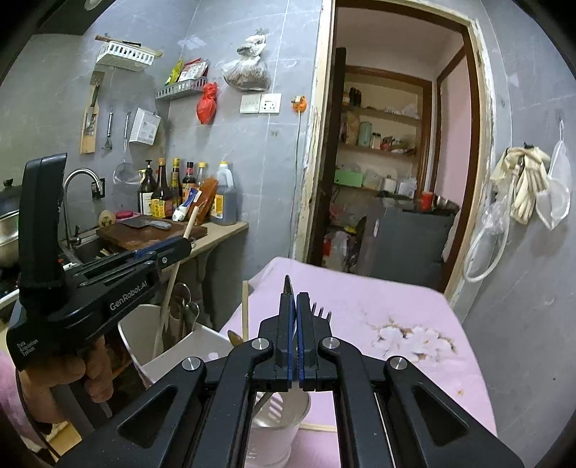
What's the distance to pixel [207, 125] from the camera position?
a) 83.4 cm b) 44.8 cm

a)

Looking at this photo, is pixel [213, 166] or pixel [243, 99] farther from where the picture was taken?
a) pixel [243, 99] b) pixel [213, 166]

b)

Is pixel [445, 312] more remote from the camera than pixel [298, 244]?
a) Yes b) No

b)

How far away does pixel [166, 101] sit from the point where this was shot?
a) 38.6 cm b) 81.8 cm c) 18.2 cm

b)

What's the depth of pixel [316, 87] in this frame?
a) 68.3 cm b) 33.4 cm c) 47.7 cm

a)

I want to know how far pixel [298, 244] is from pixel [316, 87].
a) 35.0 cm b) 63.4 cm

b)

